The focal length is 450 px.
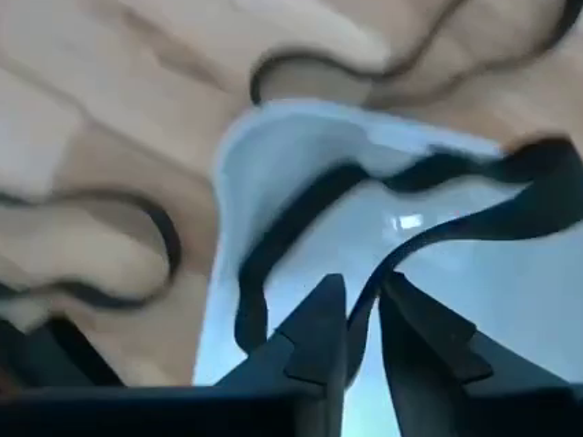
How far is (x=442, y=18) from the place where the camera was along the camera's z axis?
0.18m

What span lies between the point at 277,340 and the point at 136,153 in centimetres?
15.6

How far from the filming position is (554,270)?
19.7 cm

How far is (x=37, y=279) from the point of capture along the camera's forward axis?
0.712 feet

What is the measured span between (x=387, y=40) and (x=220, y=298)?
137 millimetres

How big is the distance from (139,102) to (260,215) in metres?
0.07

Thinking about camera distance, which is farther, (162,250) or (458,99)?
(162,250)

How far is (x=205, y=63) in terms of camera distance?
7.64 inches

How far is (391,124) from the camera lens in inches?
7.58

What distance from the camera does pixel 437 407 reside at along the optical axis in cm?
6.4

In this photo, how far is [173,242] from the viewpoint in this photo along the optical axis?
0.681 feet

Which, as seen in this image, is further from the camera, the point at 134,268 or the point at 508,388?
the point at 134,268

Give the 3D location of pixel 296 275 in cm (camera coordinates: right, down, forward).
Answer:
(0.3, 2.6, 20.4)

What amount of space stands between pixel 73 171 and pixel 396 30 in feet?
0.51

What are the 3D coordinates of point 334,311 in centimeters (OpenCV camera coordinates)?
(0.8, 1.7, 8.1)

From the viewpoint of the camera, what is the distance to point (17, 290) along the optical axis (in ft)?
0.72

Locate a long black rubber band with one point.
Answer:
[481,195]
